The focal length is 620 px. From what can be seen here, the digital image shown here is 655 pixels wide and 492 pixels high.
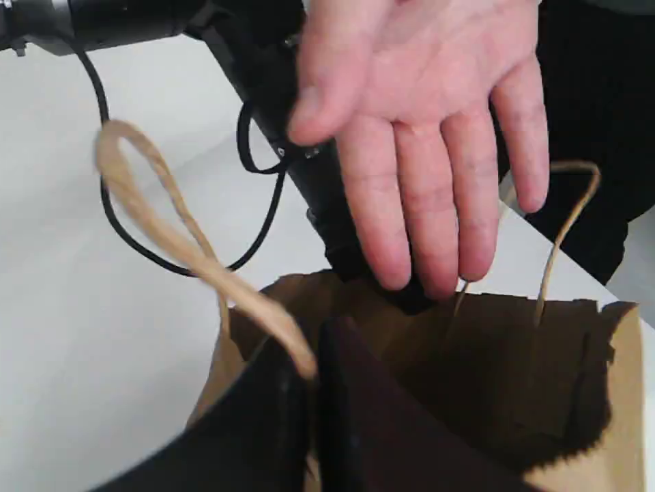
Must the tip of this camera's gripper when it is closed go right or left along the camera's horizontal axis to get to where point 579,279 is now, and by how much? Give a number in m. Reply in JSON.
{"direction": "right", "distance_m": 0.259}

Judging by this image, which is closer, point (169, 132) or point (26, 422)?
point (26, 422)

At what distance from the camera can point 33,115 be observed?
767mm

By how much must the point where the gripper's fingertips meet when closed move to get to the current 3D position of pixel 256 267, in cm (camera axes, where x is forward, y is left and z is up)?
(51.4, 7.0, 0.0)

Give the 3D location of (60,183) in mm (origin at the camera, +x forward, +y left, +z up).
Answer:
(699, 303, 71)

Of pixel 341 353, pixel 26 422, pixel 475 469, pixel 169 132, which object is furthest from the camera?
pixel 169 132

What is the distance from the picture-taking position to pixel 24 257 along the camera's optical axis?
636 mm

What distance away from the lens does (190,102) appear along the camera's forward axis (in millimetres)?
787

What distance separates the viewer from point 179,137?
0.748 metres

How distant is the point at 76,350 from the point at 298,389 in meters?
0.538

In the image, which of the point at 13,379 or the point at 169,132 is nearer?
the point at 13,379

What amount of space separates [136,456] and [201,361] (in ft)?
0.309

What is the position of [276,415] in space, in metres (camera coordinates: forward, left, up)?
(0.081, 0.007, -0.022)

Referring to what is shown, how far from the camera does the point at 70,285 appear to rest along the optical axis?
24.29 inches

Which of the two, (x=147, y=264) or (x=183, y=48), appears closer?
(x=147, y=264)

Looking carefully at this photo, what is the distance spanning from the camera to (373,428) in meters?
0.077

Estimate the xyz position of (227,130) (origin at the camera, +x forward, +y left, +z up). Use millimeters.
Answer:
(759, 124, 142)

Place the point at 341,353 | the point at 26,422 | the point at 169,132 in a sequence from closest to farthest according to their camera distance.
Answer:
the point at 341,353 < the point at 26,422 < the point at 169,132

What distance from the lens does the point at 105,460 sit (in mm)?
517

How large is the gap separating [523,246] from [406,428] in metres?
0.622

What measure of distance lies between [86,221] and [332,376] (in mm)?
630

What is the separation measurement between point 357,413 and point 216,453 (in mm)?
20

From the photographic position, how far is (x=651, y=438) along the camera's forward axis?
0.549 m

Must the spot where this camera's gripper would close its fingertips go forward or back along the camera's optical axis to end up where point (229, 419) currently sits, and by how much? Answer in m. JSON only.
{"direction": "back", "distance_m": 0.044}

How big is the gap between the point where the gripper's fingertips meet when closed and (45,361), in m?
0.519

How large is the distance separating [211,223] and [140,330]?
0.462 feet

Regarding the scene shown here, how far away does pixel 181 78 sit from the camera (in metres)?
0.818
